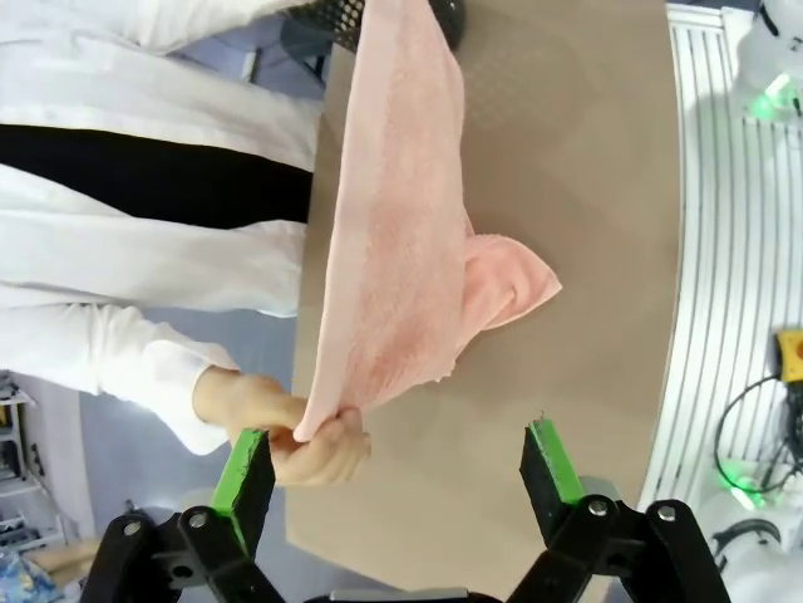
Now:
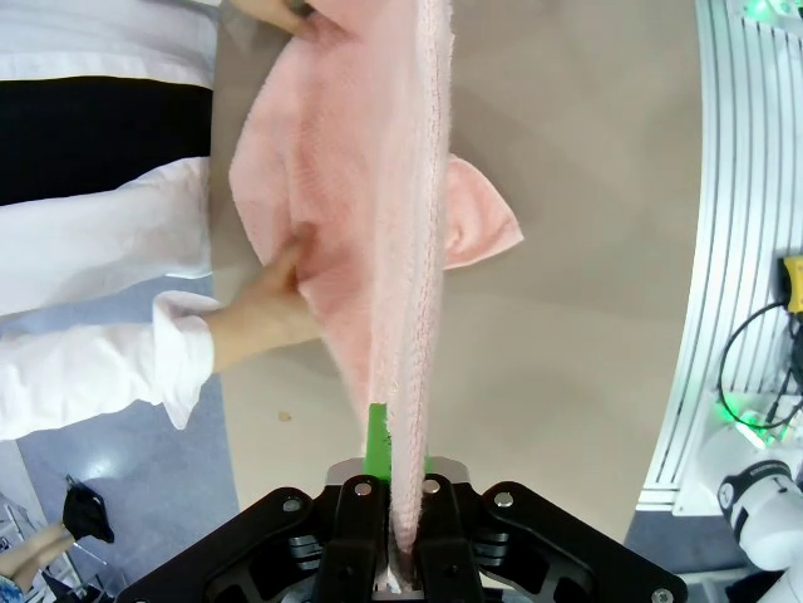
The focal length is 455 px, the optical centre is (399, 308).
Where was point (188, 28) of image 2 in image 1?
[295, 128]
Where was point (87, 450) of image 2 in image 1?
[152, 479]
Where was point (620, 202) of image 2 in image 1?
[607, 280]
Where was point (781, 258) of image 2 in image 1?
[776, 333]
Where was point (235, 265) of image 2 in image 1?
[314, 312]
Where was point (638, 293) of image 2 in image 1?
[621, 354]
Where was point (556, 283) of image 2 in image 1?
[553, 343]
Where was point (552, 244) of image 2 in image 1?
[551, 312]
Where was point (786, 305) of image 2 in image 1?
[779, 377]
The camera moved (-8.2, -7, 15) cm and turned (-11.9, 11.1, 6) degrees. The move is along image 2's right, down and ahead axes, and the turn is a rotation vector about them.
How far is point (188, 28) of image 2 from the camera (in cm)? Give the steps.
In image 1: (295, 128)
Lens distortion: too large to triangulate
Depth by eye ≈ 45.7 cm
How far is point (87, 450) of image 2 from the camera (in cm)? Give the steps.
In image 1: (152, 479)
Lens distortion: too large to triangulate
Depth by eye ≈ 208.2 cm
